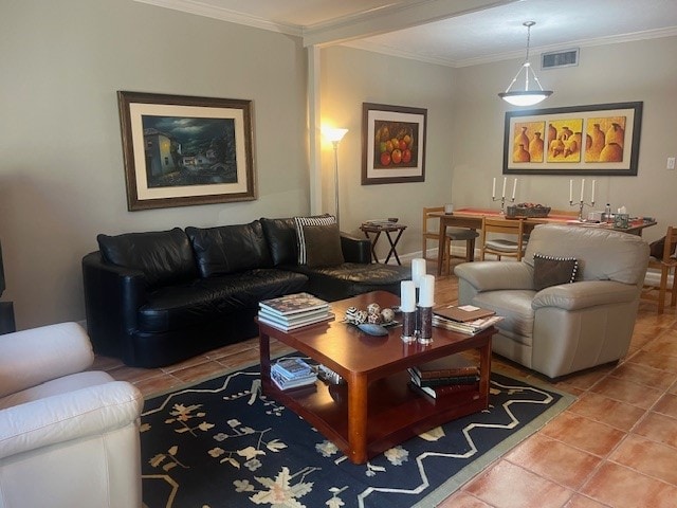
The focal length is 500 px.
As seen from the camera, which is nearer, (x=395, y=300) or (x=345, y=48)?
(x=395, y=300)

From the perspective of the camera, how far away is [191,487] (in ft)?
6.82

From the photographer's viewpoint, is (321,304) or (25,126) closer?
(321,304)

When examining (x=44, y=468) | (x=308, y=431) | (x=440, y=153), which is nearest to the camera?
(x=44, y=468)

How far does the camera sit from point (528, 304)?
3.11m

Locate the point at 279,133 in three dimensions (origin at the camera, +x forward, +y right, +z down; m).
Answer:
(4.89, -0.57, -1.17)

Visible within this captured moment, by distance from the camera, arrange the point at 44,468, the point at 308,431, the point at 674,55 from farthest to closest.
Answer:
the point at 674,55 → the point at 308,431 → the point at 44,468

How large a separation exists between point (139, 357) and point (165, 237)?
1.01 m

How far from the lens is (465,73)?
21.8 feet

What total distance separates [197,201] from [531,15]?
3.40 m

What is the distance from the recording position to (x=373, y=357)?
7.37 ft

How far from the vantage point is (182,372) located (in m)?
3.24

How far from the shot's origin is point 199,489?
2066 millimetres

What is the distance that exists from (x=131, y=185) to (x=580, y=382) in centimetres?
348

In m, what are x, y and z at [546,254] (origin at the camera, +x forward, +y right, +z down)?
(3.55, 1.48, 0.00)

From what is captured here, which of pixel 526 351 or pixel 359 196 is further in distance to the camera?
pixel 359 196

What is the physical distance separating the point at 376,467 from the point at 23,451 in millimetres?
1352

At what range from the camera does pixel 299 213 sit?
5188 millimetres

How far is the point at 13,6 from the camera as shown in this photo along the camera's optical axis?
3.27 meters

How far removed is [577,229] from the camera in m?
3.52

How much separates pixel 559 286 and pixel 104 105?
3419 millimetres

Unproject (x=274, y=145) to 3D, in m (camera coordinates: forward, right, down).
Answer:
(4.87, -0.62, -1.06)

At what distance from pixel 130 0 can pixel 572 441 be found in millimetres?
4134
